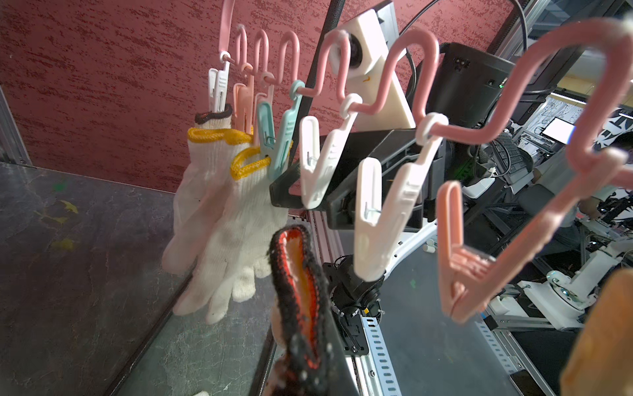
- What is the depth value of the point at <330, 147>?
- About 12.5 cm from the camera.
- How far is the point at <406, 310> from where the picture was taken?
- 57.4 cm.
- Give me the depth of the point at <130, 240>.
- Approximately 45.3 cm.
